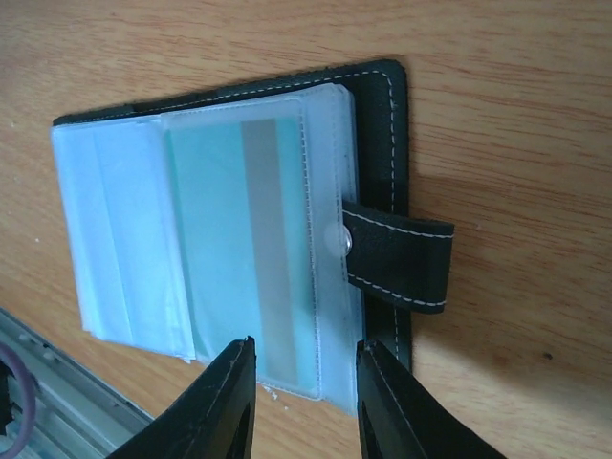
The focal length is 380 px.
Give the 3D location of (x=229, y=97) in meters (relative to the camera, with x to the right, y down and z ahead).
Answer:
(-0.023, -0.041, 0.118)

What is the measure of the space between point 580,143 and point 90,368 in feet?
0.789

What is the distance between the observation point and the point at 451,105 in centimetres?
9.1

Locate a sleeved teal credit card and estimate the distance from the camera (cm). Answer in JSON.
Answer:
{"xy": [215, 239], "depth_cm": 12.7}

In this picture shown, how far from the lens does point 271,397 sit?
14.4 centimetres

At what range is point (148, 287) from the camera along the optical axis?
15.1 centimetres

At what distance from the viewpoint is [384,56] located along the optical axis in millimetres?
96

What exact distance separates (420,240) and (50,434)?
0.956 feet

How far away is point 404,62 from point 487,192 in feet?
0.126

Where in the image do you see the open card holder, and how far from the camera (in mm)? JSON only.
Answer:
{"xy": [381, 105], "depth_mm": 95}

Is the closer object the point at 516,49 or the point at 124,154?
the point at 516,49

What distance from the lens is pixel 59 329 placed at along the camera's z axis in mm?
215

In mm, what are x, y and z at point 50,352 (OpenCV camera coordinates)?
(-175, 87, 258)

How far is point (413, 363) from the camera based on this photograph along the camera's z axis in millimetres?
112

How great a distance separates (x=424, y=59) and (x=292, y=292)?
0.072m

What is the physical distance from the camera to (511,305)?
0.095 metres

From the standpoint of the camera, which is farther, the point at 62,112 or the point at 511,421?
the point at 62,112

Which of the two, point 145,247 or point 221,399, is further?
point 145,247

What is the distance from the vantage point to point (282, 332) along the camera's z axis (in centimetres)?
11.9
